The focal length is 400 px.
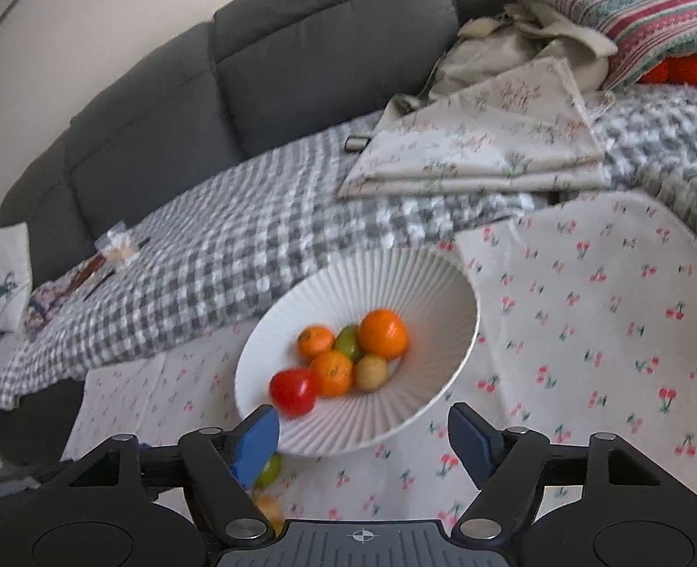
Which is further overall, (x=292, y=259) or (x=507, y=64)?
(x=507, y=64)

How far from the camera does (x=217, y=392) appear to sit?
39.9 centimetres

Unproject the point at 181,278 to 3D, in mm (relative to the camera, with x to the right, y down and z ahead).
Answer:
(-228, -10, 515)

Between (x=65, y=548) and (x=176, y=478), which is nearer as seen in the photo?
(x=65, y=548)

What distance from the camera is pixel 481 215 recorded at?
37.9 cm

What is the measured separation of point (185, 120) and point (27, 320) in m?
0.69

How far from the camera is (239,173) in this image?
83.7 cm

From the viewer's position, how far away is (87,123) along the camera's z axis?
0.98 metres

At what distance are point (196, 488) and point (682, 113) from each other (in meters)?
0.58

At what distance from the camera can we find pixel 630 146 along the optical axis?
34.8 cm

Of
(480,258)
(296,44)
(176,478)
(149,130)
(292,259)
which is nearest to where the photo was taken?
(176,478)

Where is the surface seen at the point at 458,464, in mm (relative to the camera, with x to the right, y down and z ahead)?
(71, 117, 235)

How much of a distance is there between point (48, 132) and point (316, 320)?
1440 millimetres

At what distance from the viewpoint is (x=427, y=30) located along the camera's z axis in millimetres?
697

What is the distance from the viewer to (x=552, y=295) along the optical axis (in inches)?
11.80

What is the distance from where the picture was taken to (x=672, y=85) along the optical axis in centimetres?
38.9

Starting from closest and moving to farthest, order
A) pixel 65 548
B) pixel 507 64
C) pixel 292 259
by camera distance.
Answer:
pixel 65 548, pixel 292 259, pixel 507 64

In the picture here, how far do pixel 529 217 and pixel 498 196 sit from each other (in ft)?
0.14

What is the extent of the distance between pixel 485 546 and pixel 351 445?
7.75 inches

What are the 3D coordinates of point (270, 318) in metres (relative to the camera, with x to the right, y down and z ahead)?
(-0.076, 0.034, 0.388)

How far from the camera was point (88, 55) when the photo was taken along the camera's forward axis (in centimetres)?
98.4

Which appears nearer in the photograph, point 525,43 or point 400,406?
point 400,406

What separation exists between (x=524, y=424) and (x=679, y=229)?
0.21 meters
